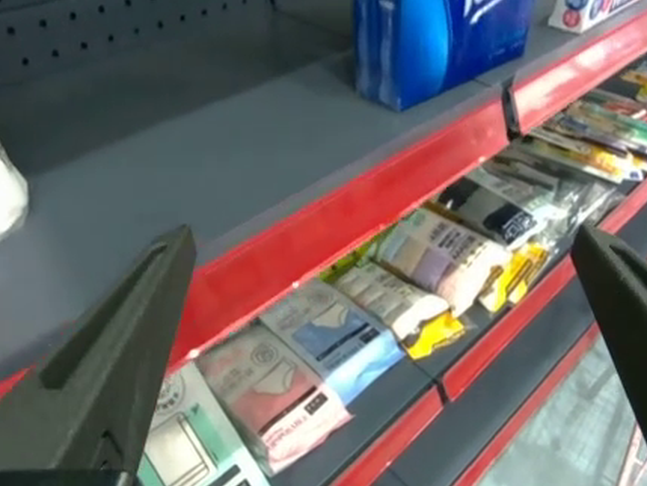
* **the spot at x=8, y=356 depth:** 227 millimetres.
* **line length the blue tissue pack located at x=441, y=36 to the spot at x=463, y=198:** 512 millimetres.
* **Euclidean the spot at x=321, y=470–the spot at x=525, y=337:** 764 millimetres.
* **dist the grey shelf board located at x=169, y=148 to the spot at x=591, y=349:** 1307 millimetres.
* **camera proximity the spot at x=525, y=337 vs the blue tissue pack located at x=441, y=36:** The blue tissue pack located at x=441, y=36.
* **the grey shelf board located at x=169, y=148 vs the spot at x=591, y=349 farther:** The spot at x=591, y=349.
* **dist the spot at x=359, y=165 to the spot at x=8, y=356:** 210 millimetres.
